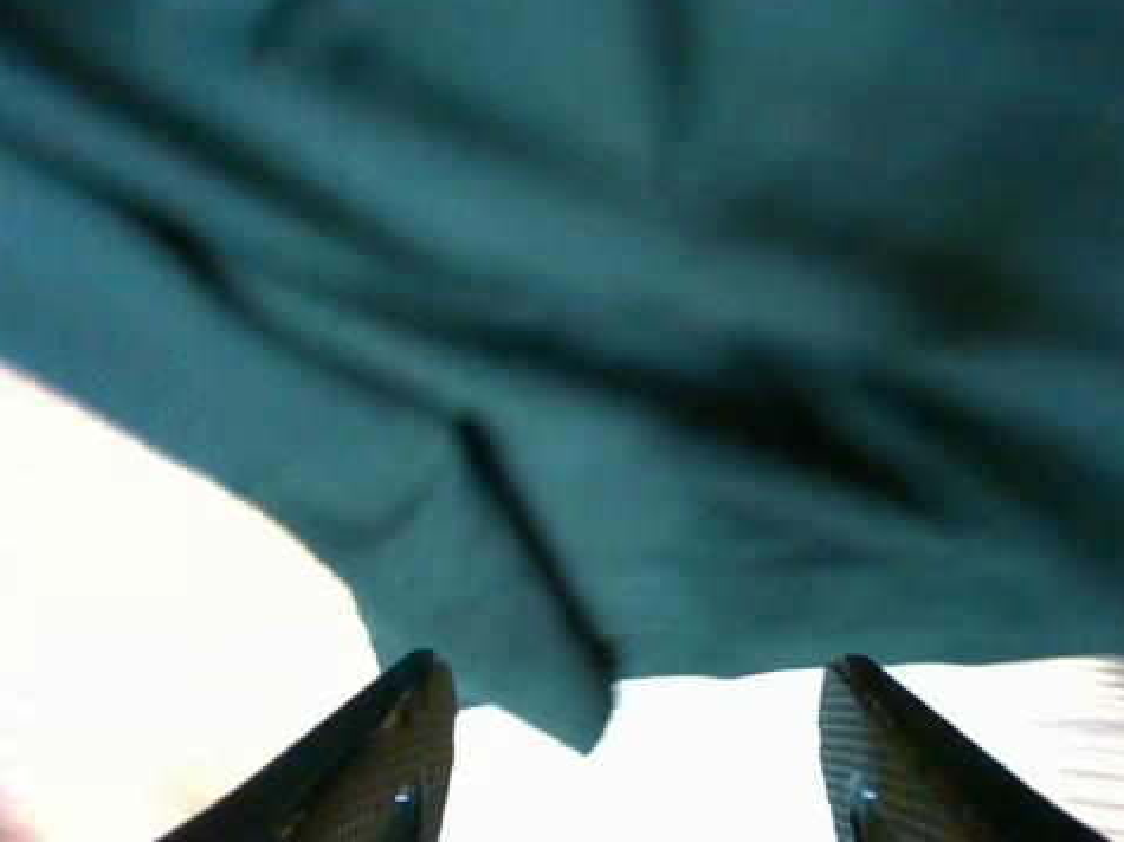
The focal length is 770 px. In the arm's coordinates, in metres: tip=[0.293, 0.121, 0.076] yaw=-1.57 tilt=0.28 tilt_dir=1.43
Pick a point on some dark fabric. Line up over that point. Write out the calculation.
Dark fabric: pixel (753, 332)
Where the gripper would land: (740, 431)
Offset right in the picture ≈ 0.001 m
Offset up in the picture ≈ 0.022 m
Picture right, in the arm's axes = (cos(yaw), sin(yaw)) = (cos(-1.57), sin(-1.57)) = (0.001, -1.000)
Picture up, in the arm's axes = (-sin(yaw), cos(yaw)) = (1.000, 0.001)
Move = offset right × picture right + offset up × picture up = 0.001 × (0.001, -1.000) + 0.022 × (1.000, 0.001) = (0.022, -0.001) m
New position = tip + move = (0.293, 0.121) + (0.022, -0.001) = (0.315, 0.120) m
Distance to move = √(0.022² + (-0.001)²) = 0.022 m
Lined up before moving (within 0.02 m)? 0.022 ≥ 0.02, so no
